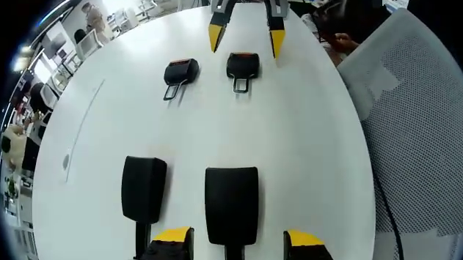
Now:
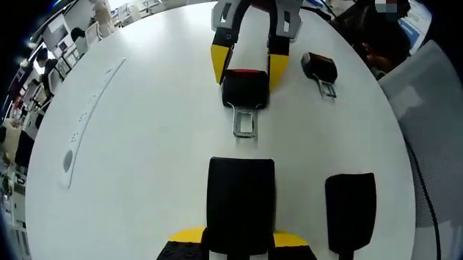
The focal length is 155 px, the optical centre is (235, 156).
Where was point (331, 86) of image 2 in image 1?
[250, 82]
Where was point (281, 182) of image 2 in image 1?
[175, 170]
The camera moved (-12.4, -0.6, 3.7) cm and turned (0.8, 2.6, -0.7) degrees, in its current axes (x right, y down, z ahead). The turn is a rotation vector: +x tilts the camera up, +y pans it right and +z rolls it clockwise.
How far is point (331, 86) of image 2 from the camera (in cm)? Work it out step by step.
Match in image 1: (250, 82)
Lens distortion: too large to triangulate
Depth by eye ≈ 17.6 cm
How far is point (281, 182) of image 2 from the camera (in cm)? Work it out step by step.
Match in image 1: (175, 170)
Lens distortion: small
Without the rotation = (175, 170) rotated by (-0.8, -2.6, 0.7) degrees = (166, 172)
Disparity in x = 166 - 281 = -115 px
Pixels from centre = 166 - 235 = -69 px
Depth = (focal length · move right - pixels from centre · move ahead) / disparity = (155 · (-12.4) - (-69) · 3.7) / (-115) = (-1922 - (-255.3)) / (-115) = -1666.7 / (-115) = 14.5 cm
